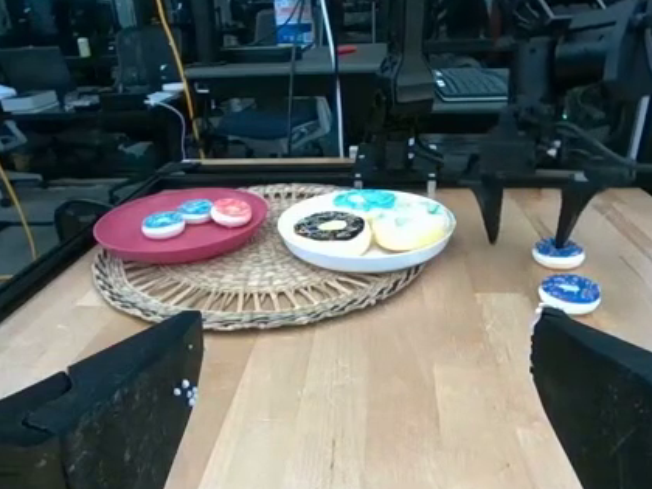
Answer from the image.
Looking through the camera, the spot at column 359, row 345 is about 40.4 cm away.
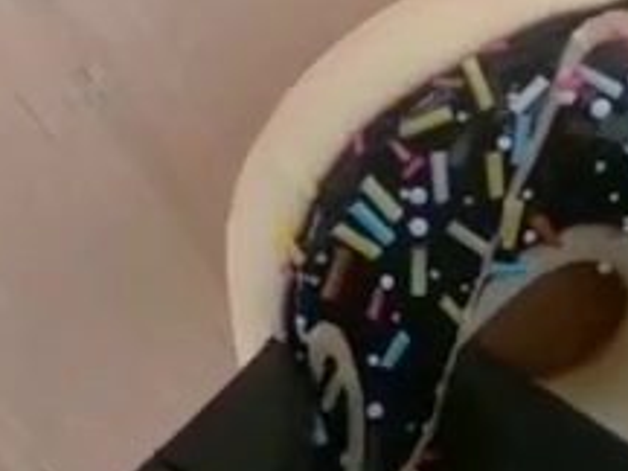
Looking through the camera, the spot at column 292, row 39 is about 11.8 cm away.
